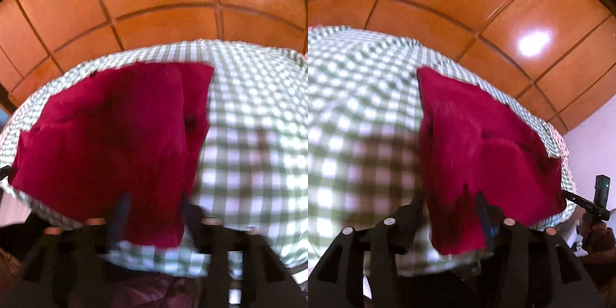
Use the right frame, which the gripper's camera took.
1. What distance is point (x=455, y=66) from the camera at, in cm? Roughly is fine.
Roughly 42 cm from the viewpoint.
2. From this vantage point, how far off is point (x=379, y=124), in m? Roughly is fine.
Its depth is about 0.16 m.
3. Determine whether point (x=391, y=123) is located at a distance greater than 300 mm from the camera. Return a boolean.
false
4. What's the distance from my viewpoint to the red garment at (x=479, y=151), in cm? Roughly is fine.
Maybe 20 cm.
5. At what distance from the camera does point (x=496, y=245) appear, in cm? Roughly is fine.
The camera is 6 cm from point (x=496, y=245).
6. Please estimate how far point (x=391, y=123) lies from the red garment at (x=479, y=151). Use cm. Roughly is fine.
About 12 cm, straight-line.
